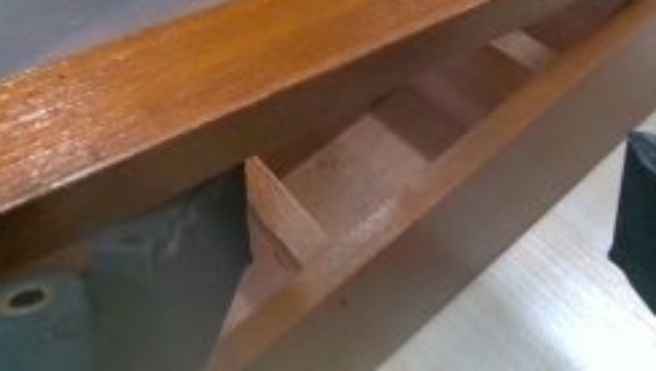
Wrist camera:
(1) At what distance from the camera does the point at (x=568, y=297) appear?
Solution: 151 millimetres
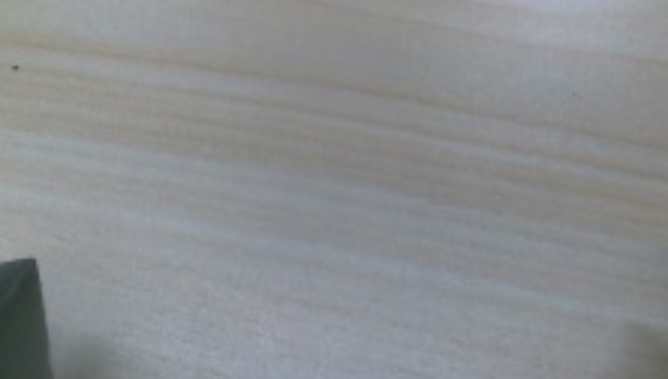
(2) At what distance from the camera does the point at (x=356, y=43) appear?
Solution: 137 millimetres
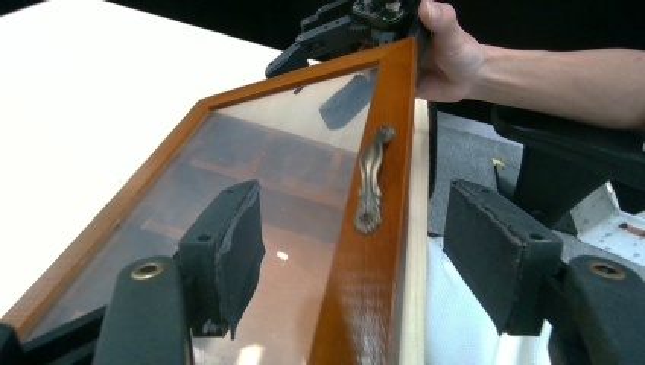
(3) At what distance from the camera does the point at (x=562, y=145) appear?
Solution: 360 millimetres
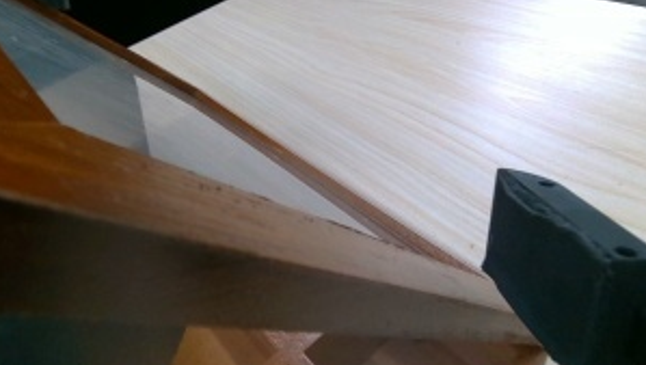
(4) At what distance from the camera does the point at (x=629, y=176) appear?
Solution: 289 millimetres
